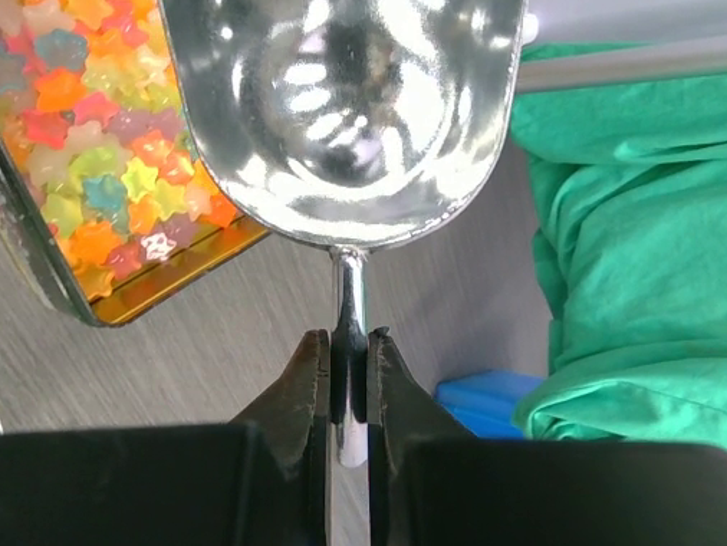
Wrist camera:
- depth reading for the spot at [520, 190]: 65.3 centimeters
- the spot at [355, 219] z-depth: 10.6 centimeters
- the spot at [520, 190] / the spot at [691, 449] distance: 64.9 centimeters
